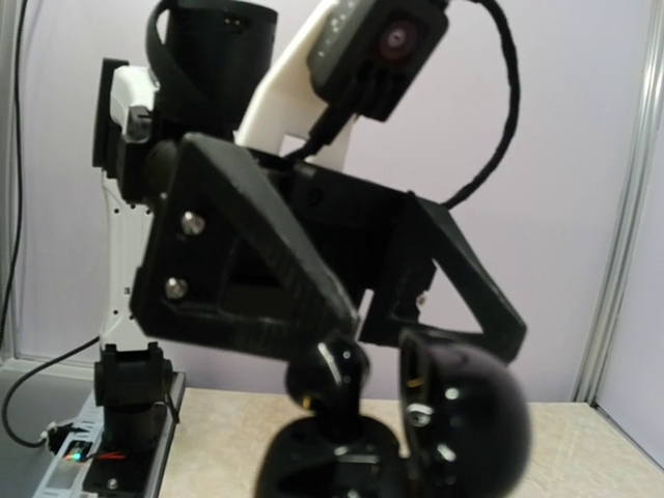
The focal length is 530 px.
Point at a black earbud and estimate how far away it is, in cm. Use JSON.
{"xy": [326, 379], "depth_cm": 10.1}
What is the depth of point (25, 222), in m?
0.750
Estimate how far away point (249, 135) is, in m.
0.201
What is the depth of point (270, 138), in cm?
20.5
